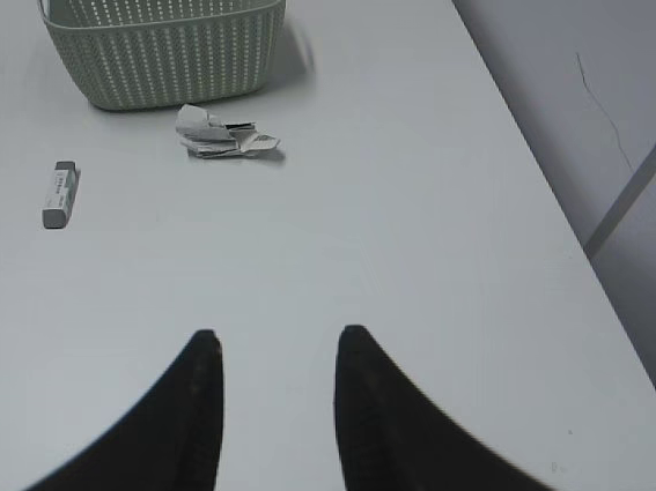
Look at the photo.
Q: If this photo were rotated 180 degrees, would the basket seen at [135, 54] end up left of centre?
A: no
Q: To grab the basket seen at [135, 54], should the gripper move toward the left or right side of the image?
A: left
